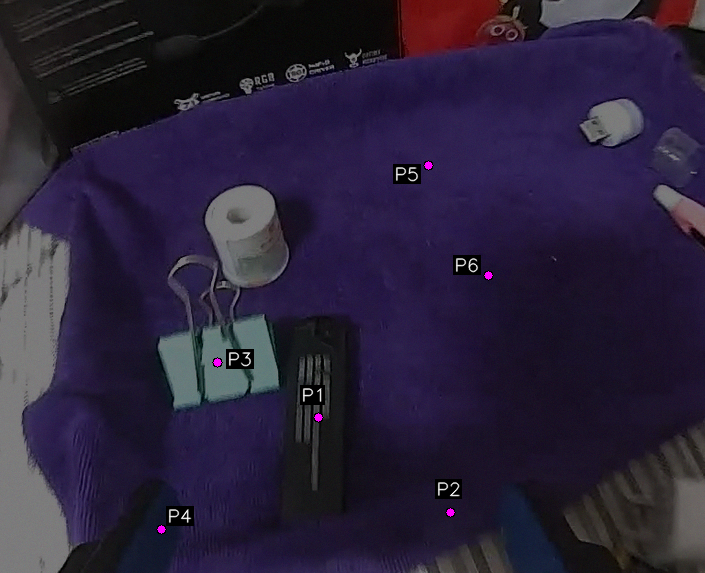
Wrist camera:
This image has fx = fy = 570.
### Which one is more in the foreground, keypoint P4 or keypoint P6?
Keypoint P4.

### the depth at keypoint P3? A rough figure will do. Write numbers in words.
Twenty centimetres.

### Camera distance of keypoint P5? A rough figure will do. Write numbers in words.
Twenty-seven centimetres.

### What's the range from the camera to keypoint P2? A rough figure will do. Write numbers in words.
Fifteen centimetres.

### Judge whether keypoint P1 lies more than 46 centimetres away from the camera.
Nope.

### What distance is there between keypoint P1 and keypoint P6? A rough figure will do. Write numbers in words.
Ten centimetres.

